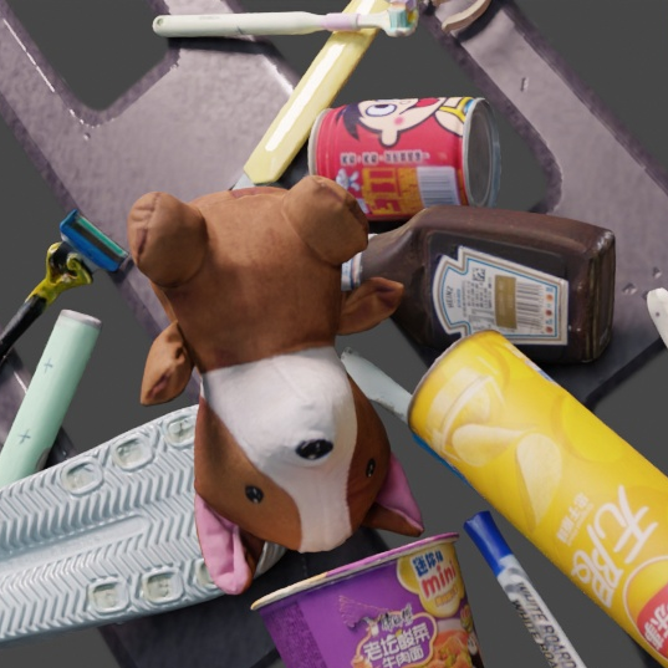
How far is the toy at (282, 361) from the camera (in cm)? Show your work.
Opposite edges: (206, 194), (240, 594)
True span ≈ 20.0 cm
Span in the image = √((240 − 206)² + (594 − 194)²) = 401 px
Focal length ≈ 1140 px
Depth = focal length × true span ÷ span in the image = 1140 × 20.0 ÷ 401 = 56.9 cm
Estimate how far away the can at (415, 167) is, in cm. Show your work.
Opposite edges: (308, 164), (499, 156)
True span ≈ 10.7 cm
Span in the image = √((499 − 308)² + (164 − 156)²) = 191 px
Depth = focal length × true span ÷ span in the image = 1140 × 10.7 ÷ 191 = 63.9 cm
